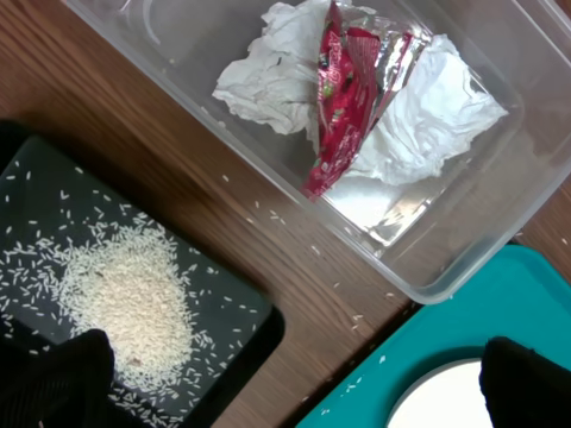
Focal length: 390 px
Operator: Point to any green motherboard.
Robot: no green motherboard visible
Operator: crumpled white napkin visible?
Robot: yes
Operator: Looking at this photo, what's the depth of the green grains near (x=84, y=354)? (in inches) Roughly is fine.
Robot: no green grains in view
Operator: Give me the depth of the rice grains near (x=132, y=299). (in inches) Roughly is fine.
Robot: 13
